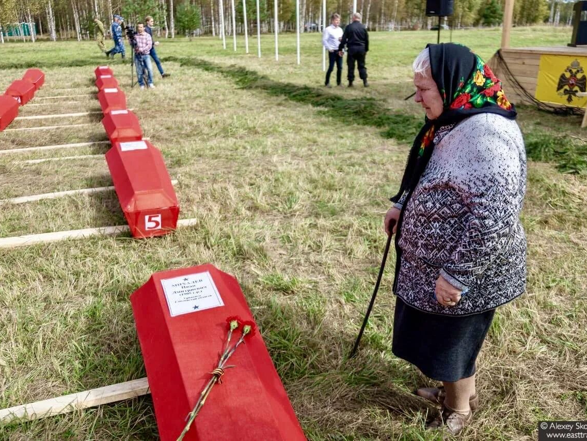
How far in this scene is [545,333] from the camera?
293cm

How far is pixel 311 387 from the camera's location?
2.49 metres

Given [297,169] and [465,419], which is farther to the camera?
[297,169]

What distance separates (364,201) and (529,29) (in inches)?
2031

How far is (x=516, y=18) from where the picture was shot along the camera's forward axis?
7818cm

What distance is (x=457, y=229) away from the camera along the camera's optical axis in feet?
5.50

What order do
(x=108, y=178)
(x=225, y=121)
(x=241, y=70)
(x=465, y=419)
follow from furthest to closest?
(x=241, y=70) → (x=225, y=121) → (x=108, y=178) → (x=465, y=419)

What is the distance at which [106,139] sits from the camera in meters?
7.37

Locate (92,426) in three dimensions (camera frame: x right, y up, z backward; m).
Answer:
(-0.91, -0.94, -2.21)

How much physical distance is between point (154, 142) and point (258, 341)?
5.77 metres

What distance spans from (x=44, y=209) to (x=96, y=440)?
9.75 feet

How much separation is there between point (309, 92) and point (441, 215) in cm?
1015

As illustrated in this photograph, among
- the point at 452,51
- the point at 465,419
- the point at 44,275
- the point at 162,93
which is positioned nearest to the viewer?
the point at 452,51

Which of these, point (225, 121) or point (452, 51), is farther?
point (225, 121)

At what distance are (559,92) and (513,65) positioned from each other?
4.37ft

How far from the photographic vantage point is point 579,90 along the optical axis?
8.78 meters

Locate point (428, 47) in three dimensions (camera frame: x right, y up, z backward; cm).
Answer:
(48, 61, -171)

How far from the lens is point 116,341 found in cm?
279

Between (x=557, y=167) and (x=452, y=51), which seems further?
(x=557, y=167)

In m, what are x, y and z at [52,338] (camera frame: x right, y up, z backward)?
(-1.38, -0.68, -2.78)

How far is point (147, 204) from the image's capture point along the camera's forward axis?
385 centimetres

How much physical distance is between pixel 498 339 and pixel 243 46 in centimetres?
2761

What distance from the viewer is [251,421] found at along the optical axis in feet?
5.64
